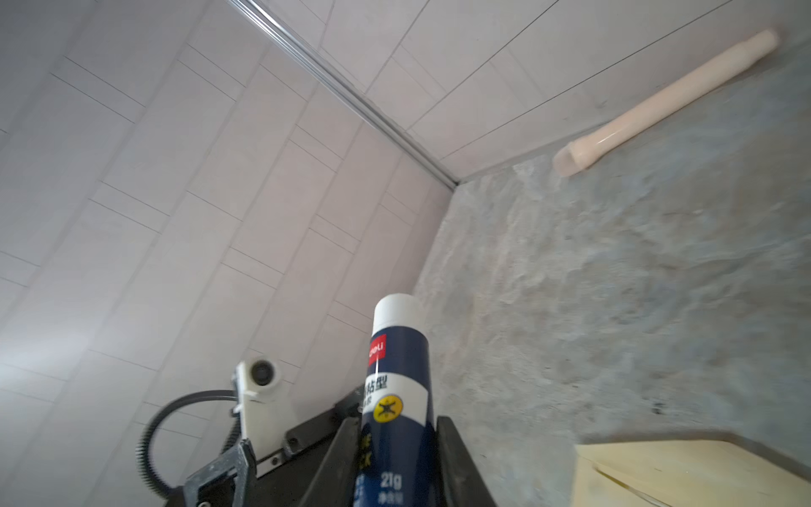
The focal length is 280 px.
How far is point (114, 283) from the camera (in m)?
0.550
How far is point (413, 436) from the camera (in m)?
0.076
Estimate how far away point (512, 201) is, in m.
0.537
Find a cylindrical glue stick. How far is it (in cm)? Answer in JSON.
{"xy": [398, 448], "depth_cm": 7.3}
